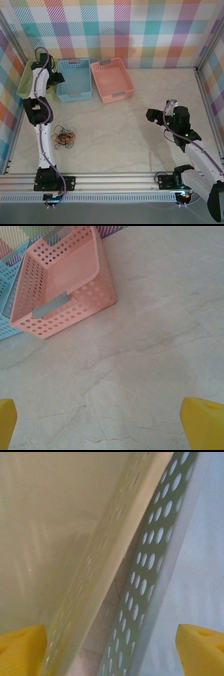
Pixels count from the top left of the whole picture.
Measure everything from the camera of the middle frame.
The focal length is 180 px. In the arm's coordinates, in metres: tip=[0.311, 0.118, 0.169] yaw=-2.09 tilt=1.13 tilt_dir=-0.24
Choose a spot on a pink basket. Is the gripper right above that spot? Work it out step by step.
Pink basket: at (65, 282)
Spot straight below the gripper: (169, 436)
Error right in the image ≈ -0.180 m
Error up in the image ≈ 0.365 m
Image right, in the arm's axes = (cos(yaw), sin(yaw)) = (cos(-2.09), sin(-2.09)) = (-0.496, -0.868)
Image up, in the arm's axes = (-sin(yaw), cos(yaw)) = (0.868, -0.496)
Move = error right × image right + error up × image up = -0.180 × (-0.496, -0.868) + 0.365 × (0.868, -0.496) = (0.406, -0.025) m
Target = tip + move = (0.311, 0.118) + (0.406, -0.025) = (0.717, 0.093) m
Length of the move = √(0.406² + (-0.025)²) = 0.407 m
Lined up (within 0.02 m)? 0.407 ≥ 0.02, so no
